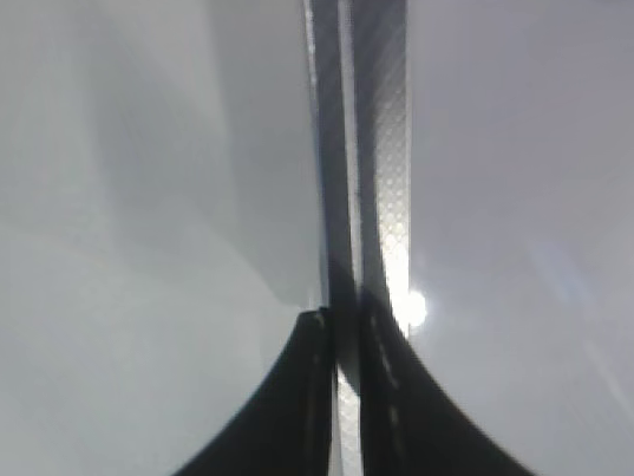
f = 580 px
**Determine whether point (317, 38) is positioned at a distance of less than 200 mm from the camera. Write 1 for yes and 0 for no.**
1

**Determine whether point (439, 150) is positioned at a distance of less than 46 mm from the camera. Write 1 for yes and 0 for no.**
0

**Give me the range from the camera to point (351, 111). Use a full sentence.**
The distance between the camera and point (351, 111) comes out to 103 mm.

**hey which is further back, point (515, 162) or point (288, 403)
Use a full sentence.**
Of the pair point (515, 162) and point (288, 403), the one farther out is point (515, 162).

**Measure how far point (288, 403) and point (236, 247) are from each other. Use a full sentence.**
A straight line from point (288, 403) to point (236, 247) would be 47 mm long.

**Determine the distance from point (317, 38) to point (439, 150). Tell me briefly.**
The Euclidean distance from point (317, 38) to point (439, 150) measures 34 mm.

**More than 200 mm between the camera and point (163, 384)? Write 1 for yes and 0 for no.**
0

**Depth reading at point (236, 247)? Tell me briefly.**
The camera sees point (236, 247) at a depth of 124 mm.

